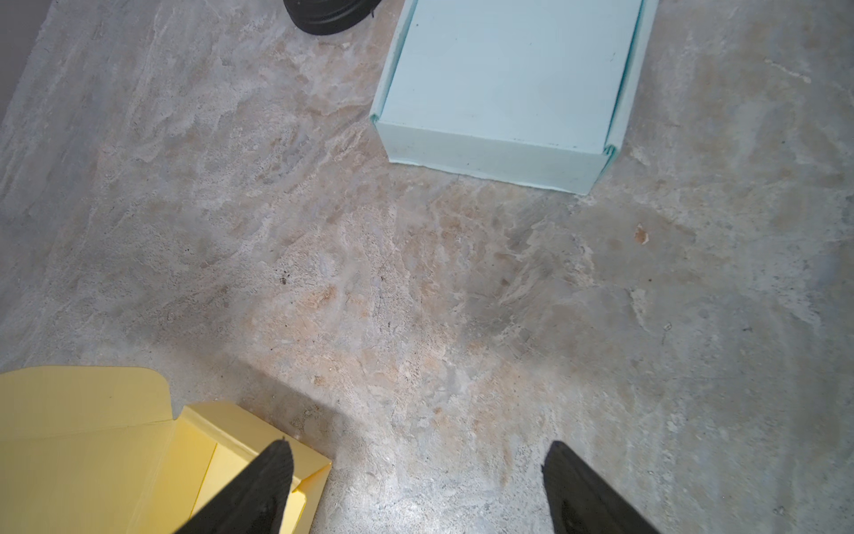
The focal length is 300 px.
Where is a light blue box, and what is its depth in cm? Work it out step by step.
Position in the image: (505, 97)
Endpoints: (387, 57), (633, 99)
Size in pixels = √((633 - 387)² + (99 - 57)²) = 250 px
Real size ≈ 15.7 cm
Depth = focal length × real size / size in pixels = 300 × 15.7 / 250 = 18.8 cm
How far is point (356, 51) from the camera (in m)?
0.277
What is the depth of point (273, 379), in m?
0.243
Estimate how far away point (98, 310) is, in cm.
30.7
